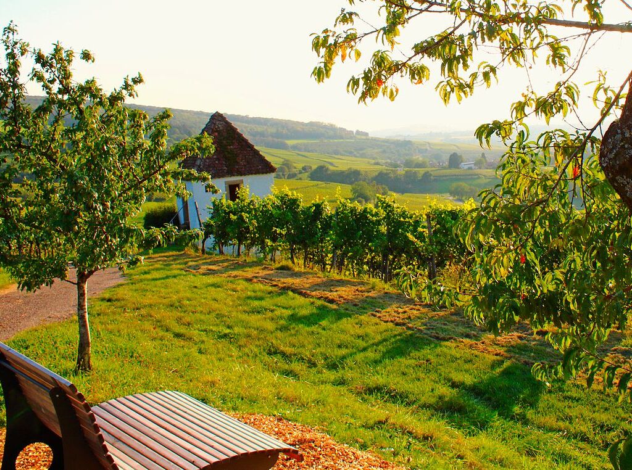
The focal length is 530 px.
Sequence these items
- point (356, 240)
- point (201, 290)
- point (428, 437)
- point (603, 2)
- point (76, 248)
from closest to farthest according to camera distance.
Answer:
1. point (603, 2)
2. point (428, 437)
3. point (76, 248)
4. point (201, 290)
5. point (356, 240)

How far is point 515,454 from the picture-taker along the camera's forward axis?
536 cm

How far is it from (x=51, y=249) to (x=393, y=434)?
482cm

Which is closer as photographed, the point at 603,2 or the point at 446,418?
the point at 603,2

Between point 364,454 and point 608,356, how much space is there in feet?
17.0

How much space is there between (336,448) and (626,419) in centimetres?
370

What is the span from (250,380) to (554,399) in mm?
3914

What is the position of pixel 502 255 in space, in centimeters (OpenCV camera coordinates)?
(126, 14, 357)

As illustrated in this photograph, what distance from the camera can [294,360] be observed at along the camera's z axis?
796 centimetres

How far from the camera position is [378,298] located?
11.7 metres

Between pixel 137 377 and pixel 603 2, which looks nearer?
pixel 603 2

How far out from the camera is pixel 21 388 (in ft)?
12.1

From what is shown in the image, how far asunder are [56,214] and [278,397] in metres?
3.32

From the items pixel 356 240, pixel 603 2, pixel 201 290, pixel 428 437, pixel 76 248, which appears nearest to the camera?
pixel 603 2

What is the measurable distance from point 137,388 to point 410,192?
234 ft

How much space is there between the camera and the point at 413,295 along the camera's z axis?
4145 millimetres

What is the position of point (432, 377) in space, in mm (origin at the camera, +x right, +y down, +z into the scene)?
(1630, 1991, 7352)

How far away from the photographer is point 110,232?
6.32 m

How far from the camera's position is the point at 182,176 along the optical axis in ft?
23.9

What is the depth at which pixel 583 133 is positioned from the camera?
3412 mm

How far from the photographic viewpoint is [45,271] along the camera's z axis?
635 cm

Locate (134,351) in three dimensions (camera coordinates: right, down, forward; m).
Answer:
(-2.77, 1.77, 8.03)

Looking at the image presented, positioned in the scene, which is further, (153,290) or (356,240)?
(356,240)
